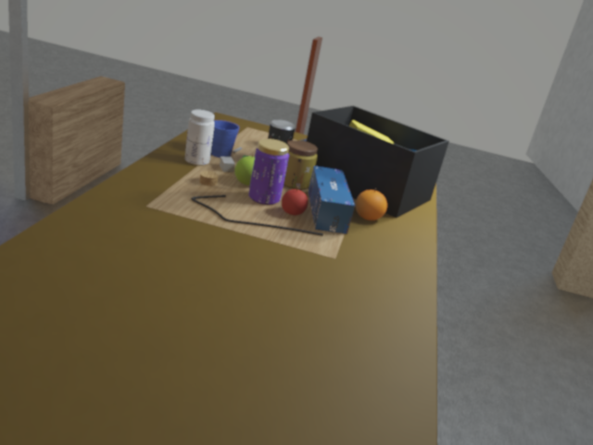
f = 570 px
depth from camera for the jar seen at x=299, y=164
Answer in a sentence.
Answer: The camera is separated from the jar seen at x=299, y=164 by 1.38 m.
depth from camera for the cup seen at x=223, y=138
Answer in a sentence.
Answer: The camera is separated from the cup seen at x=223, y=138 by 1.48 m.
depth from camera for the cylinder seen at x=208, y=178
Answer in a sentence.
Answer: The camera is separated from the cylinder seen at x=208, y=178 by 1.33 m.
depth from camera for the spot at pixel x=117, y=358
Answer in a sentence.
Answer: The camera is separated from the spot at pixel x=117, y=358 by 0.77 m.
depth from camera for the box seen at x=330, y=200
Answer in a sentence.
Answer: The camera is separated from the box seen at x=330, y=200 by 1.21 m.
depth from camera for the spot at pixel x=346, y=174
Answer in a sentence.
Answer: The camera is separated from the spot at pixel x=346, y=174 by 1.42 m.
Depth-wise, which is further back, the spot at pixel x=208, y=127 or the spot at pixel x=174, y=362? Answer in a sentence.
Answer: Measured from the camera, the farther of the spot at pixel x=208, y=127 and the spot at pixel x=174, y=362 is the spot at pixel x=208, y=127.
